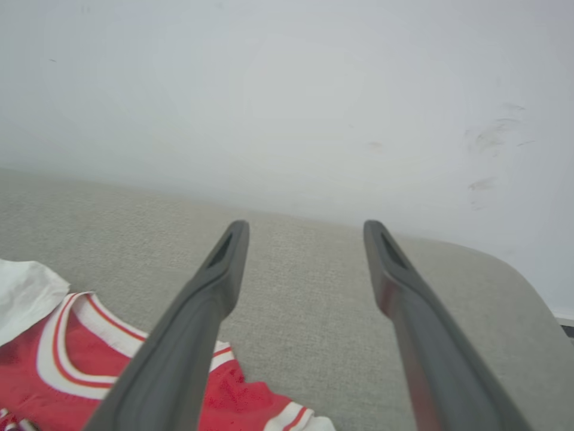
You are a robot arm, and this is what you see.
Distance from camera: which is greater, the spot at [484, 90] or the spot at [194, 288]? the spot at [484, 90]
Compute the depth of the spot at [540, 268] in camera coordinates. 0.581m
Point to the wall, then give the depth in meters. [305, 90], 0.505m
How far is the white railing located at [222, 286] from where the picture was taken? I don't see a white railing.
